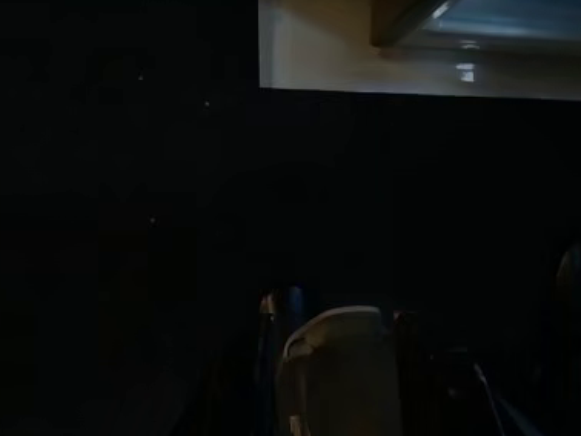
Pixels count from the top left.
pixel column 251, row 0 depth (from camera)	63 cm
depth to pixel column 48, row 395	63 cm
pixel column 48, row 395 → pixel column 398, row 102 length	47 cm
pixel column 73, row 395 distance from lens	63 cm
depth to pixel column 191, row 206	64 cm
range to pixel column 398, row 102	66 cm
pixel column 152, row 108 distance from lens	63 cm
